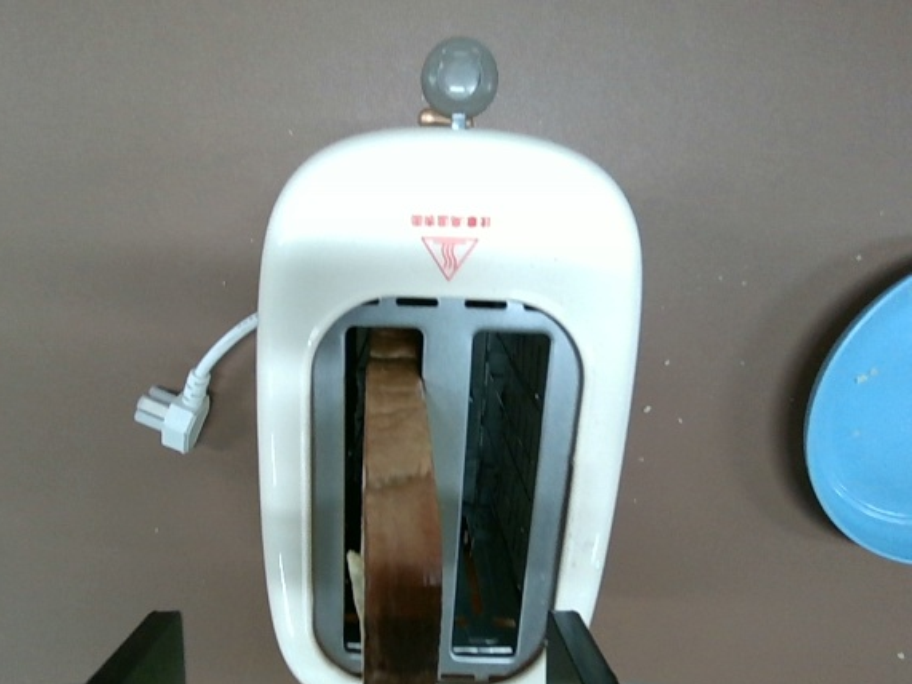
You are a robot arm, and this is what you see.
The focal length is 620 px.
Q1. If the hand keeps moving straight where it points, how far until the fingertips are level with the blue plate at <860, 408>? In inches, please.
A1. Approximately 8.1 inches.

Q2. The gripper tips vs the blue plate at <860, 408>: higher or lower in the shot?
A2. The gripper tips are lower in the shot.

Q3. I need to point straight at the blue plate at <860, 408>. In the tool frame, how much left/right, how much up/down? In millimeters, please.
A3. Shift 281 millimeters right and 34 millimeters up.

